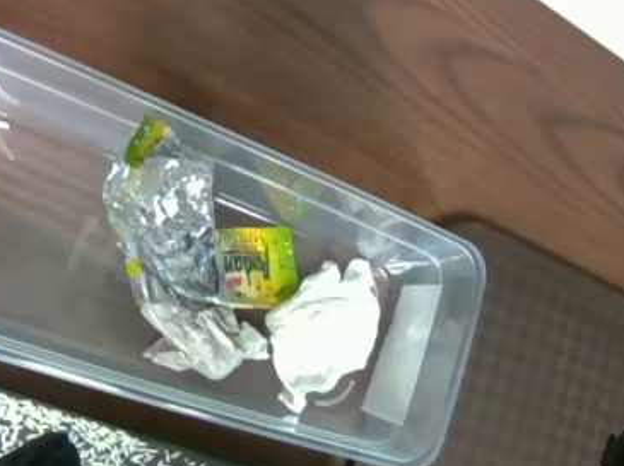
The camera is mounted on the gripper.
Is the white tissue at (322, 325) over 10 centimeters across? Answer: No
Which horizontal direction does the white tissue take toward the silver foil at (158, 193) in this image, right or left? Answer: left
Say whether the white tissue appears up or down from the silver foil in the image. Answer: down
